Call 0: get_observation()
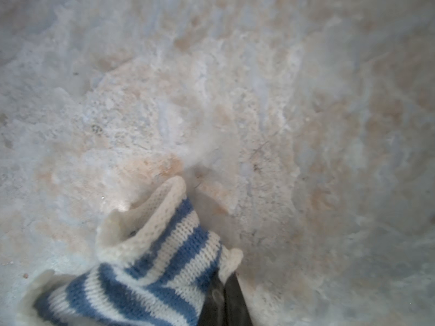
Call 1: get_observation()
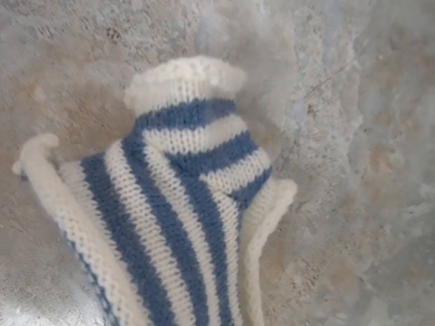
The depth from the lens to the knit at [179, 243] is 99 millimeters.
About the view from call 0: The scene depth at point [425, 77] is 82 millimeters.
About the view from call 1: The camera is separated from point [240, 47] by 153 millimeters.
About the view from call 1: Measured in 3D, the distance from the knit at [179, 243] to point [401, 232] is 107 millimeters.
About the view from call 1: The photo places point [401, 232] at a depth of 157 millimeters.
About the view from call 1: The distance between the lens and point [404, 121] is 160 millimeters.
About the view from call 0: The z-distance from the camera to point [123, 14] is 96 millimeters.
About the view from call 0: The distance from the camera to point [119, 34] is 97 millimeters.
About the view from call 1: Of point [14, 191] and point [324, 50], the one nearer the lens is point [14, 191].
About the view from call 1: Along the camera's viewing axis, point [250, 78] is 153 millimeters out.
